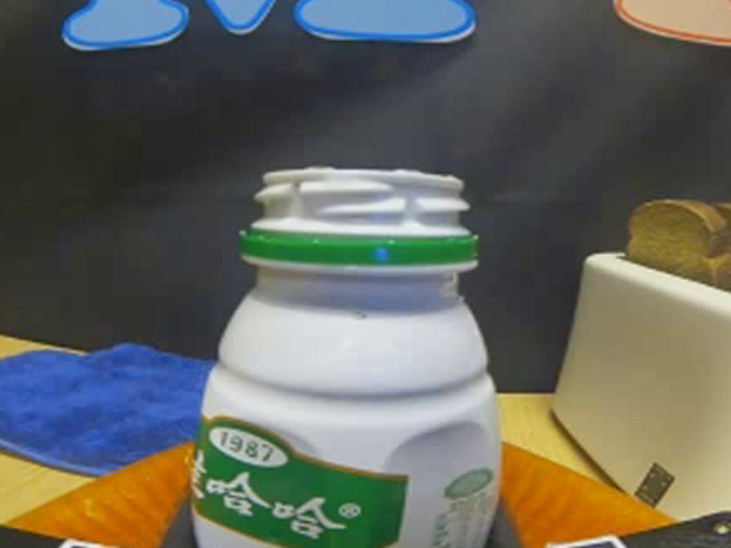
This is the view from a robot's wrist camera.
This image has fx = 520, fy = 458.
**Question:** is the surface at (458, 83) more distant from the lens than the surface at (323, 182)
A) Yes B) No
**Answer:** A

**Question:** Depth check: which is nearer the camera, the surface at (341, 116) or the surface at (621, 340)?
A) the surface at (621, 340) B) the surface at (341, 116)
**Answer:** A

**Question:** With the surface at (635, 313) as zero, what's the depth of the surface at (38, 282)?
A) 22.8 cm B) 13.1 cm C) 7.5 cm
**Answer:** B

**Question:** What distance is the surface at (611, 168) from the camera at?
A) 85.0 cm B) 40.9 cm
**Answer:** B

